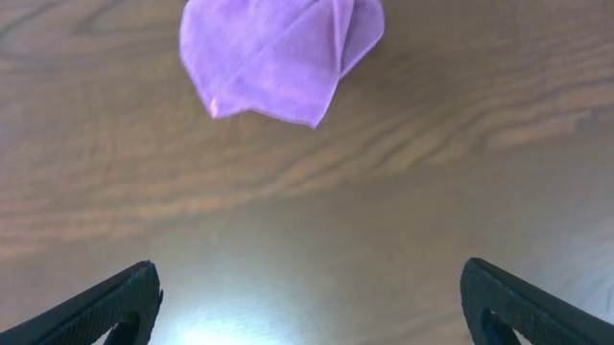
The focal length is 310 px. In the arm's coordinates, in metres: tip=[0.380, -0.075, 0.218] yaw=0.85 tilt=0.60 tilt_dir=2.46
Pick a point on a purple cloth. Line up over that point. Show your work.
Purple cloth: at (271, 49)
Spot straight below the gripper: (310, 244)
Offset right in the image ≈ -0.040 m
Offset up in the image ≈ 0.196 m
Image right, in the arm's axes = (cos(yaw), sin(yaw)) = (cos(0.85), sin(0.85)) = (0.660, 0.751)
Image up, in the arm's axes = (-sin(yaw), cos(yaw)) = (-0.751, 0.660)
Move = offset right × image right + offset up × image up = -0.040 × (0.660, 0.751) + 0.196 × (-0.751, 0.660) = (-0.174, 0.099) m
Goal = tip + move = (0.380, -0.075) + (-0.174, 0.099) = (0.206, 0.024) m
Length of the move = √((-0.174)² + 0.099²) = 0.200 m
Lined up to begin with (within 0.02 m)? 0.200 ≥ 0.02, so no
